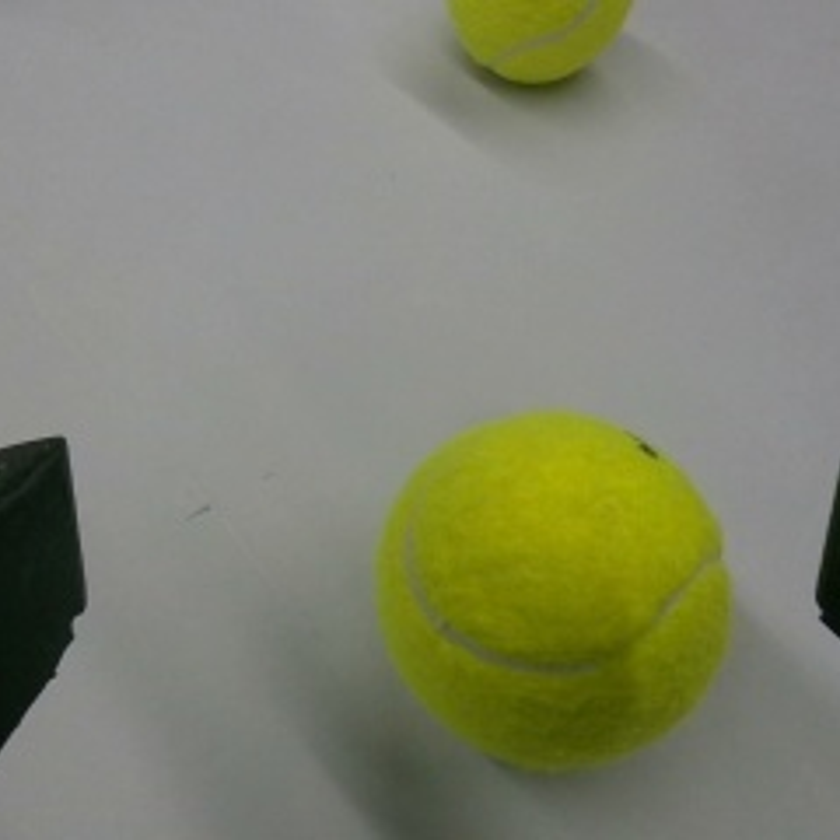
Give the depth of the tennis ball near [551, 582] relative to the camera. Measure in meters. 0.12 m.
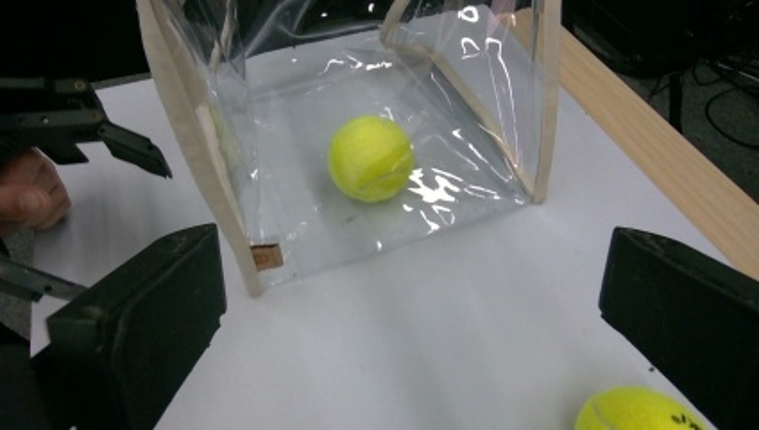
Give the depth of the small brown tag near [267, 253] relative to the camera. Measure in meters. 0.24 m.
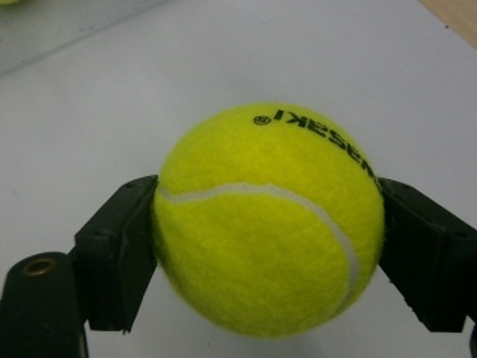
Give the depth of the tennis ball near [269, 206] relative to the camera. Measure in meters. 0.07 m.
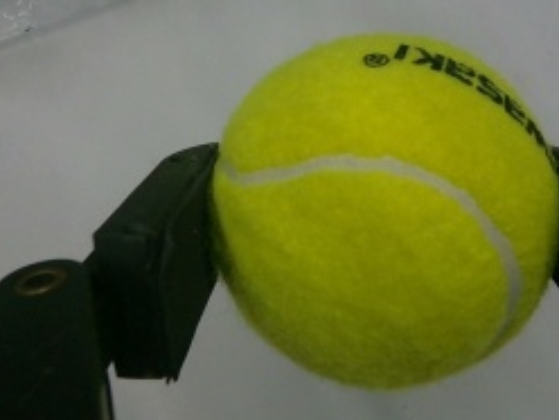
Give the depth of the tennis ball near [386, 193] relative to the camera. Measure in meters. 0.07 m.
